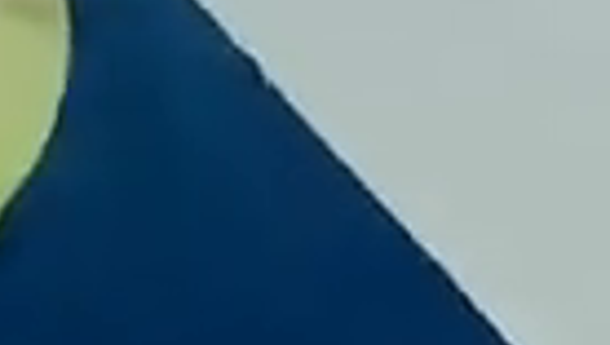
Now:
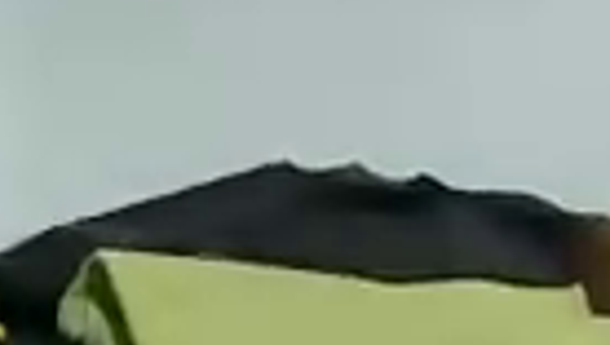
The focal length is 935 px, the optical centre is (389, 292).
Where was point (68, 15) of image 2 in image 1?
out of view
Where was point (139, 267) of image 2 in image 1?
out of view
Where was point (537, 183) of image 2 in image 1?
out of view
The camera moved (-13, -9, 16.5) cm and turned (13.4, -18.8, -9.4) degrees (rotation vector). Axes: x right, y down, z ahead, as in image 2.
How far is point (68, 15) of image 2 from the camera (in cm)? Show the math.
Match in image 1: out of view, so can't triangulate
Estimated depth: about 69.7 cm
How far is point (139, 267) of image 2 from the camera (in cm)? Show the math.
Match in image 1: out of view, so can't triangulate
Estimated depth: about 30.6 cm
